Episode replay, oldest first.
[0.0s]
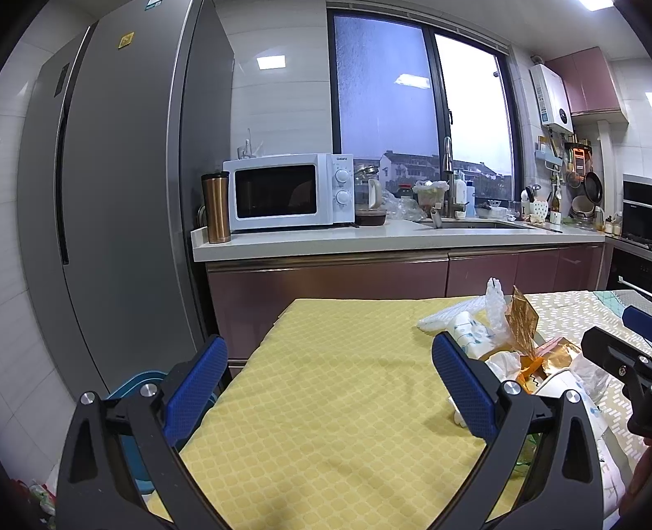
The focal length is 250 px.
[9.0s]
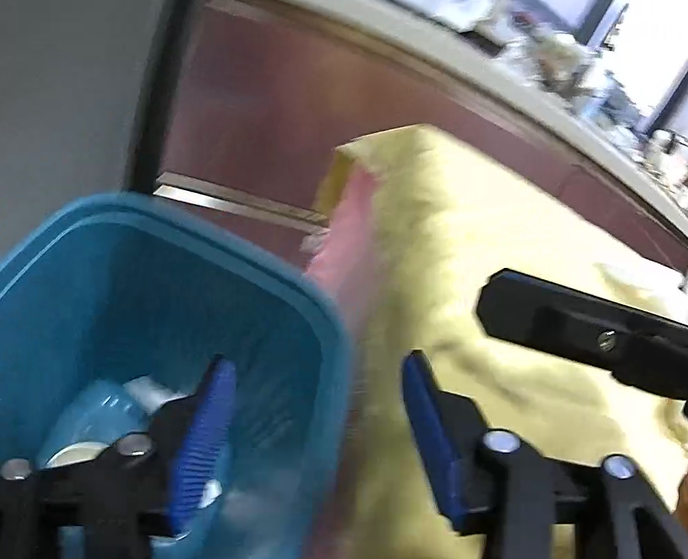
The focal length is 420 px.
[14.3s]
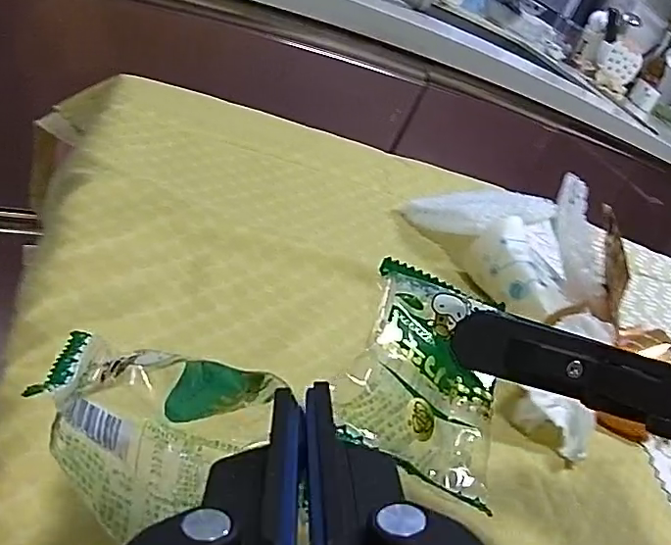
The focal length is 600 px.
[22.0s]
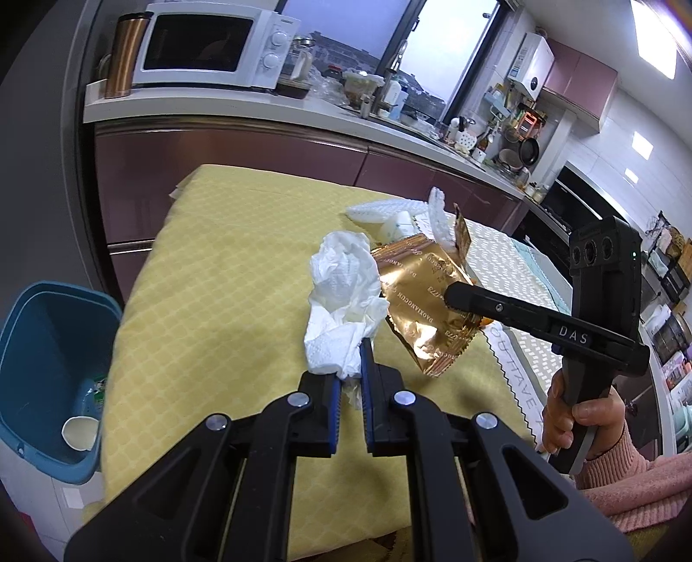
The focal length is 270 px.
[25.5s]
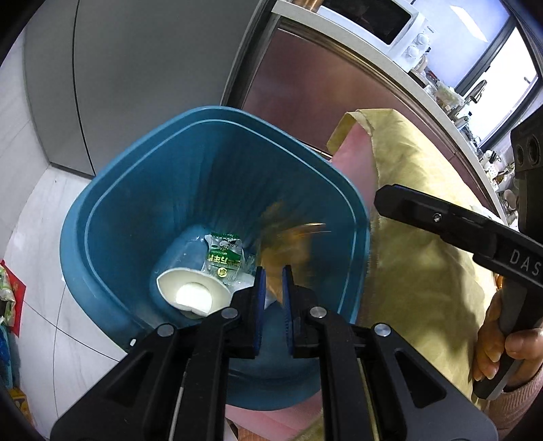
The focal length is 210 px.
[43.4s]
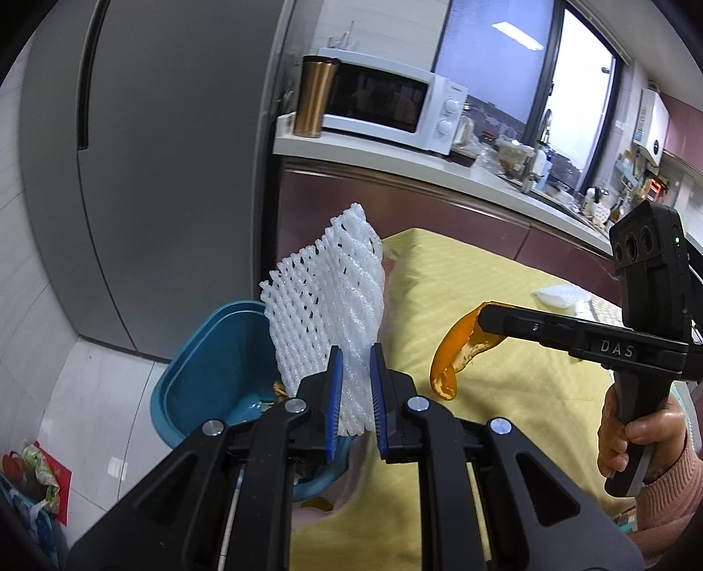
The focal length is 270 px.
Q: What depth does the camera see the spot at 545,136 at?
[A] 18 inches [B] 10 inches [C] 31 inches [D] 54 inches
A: C
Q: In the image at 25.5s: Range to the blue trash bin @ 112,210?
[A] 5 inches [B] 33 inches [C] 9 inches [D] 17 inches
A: A
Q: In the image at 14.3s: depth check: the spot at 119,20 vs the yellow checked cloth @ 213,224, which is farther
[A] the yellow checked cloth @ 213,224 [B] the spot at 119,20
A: B
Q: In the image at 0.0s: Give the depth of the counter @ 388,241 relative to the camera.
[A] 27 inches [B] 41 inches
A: A
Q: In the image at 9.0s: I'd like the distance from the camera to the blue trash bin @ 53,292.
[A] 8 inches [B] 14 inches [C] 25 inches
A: A
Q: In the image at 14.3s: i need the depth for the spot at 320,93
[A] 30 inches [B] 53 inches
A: A
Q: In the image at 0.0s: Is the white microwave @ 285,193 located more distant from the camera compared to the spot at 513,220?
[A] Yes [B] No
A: B
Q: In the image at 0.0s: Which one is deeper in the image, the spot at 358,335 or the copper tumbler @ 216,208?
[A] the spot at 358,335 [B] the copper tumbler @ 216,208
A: B
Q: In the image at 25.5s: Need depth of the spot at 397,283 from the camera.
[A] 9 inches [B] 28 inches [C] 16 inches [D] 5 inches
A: D
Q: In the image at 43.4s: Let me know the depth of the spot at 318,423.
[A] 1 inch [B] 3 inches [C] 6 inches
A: B
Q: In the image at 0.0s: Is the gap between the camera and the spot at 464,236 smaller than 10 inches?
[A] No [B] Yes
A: A
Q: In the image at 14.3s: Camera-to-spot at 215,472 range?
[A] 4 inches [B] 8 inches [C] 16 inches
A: A
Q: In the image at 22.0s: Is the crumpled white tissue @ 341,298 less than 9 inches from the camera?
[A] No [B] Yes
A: B
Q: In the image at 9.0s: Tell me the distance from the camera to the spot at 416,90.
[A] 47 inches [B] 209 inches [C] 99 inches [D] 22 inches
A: D
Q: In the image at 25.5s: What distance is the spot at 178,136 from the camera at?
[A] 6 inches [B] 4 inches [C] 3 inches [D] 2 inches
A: A
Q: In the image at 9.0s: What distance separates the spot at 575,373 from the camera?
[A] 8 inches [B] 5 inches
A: A
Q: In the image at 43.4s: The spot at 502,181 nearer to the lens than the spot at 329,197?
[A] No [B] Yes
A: A
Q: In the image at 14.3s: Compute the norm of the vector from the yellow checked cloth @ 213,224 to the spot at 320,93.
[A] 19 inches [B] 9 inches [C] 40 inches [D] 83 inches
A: A
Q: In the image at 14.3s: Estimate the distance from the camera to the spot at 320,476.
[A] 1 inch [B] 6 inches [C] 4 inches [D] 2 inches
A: C
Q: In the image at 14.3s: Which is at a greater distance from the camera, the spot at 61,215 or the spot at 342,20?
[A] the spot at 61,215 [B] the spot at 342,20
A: B
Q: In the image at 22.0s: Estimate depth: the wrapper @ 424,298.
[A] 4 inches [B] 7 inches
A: B
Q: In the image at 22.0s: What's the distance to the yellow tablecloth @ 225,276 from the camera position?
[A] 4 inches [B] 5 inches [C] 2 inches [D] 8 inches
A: D
